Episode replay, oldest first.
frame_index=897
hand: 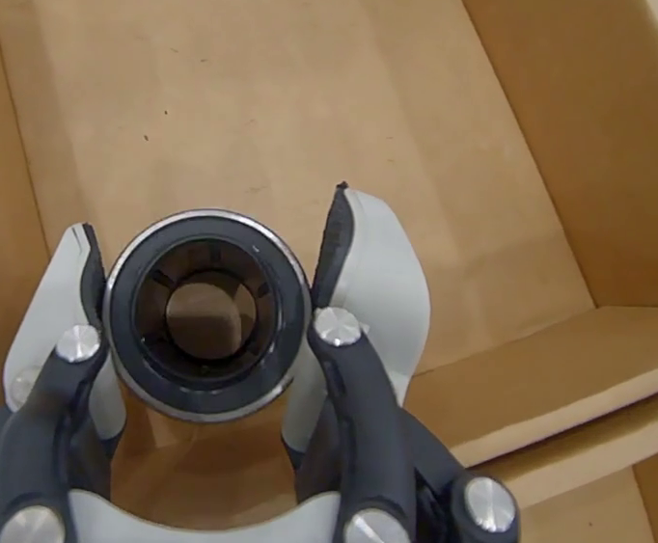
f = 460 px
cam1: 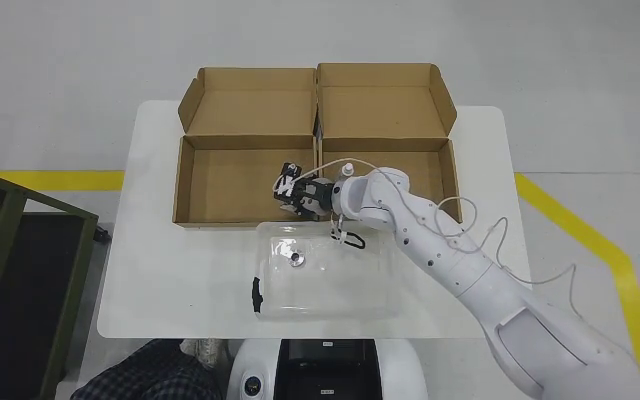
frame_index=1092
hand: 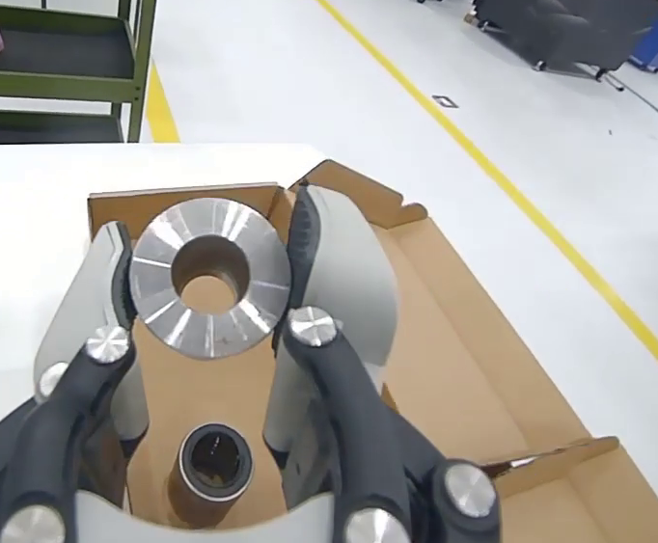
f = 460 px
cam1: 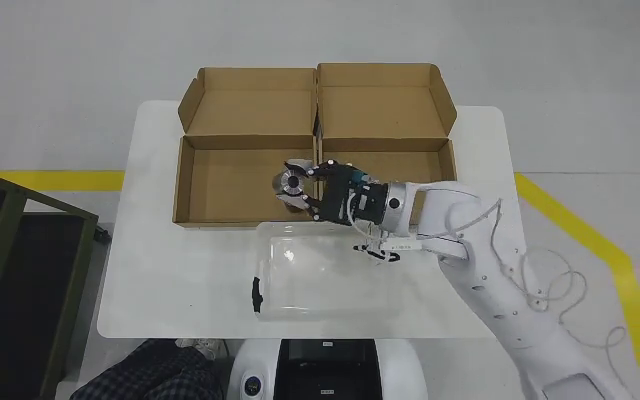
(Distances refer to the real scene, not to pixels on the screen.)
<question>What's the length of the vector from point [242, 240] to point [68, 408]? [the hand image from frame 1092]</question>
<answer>About 5.8cm.</answer>
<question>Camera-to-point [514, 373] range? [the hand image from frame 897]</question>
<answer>About 16.1cm.</answer>
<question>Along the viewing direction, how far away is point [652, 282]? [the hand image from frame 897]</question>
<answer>About 17.7cm.</answer>
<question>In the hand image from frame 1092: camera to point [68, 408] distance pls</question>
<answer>About 7.2cm.</answer>
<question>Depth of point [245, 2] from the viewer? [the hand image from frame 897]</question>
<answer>About 18.5cm.</answer>
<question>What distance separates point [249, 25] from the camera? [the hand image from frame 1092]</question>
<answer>About 223.8cm.</answer>
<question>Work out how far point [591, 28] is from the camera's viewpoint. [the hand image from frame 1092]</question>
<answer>About 286.1cm.</answer>
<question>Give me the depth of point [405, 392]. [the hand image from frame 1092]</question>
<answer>About 45.0cm.</answer>
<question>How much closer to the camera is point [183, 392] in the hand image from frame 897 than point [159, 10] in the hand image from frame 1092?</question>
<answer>196.9cm.</answer>
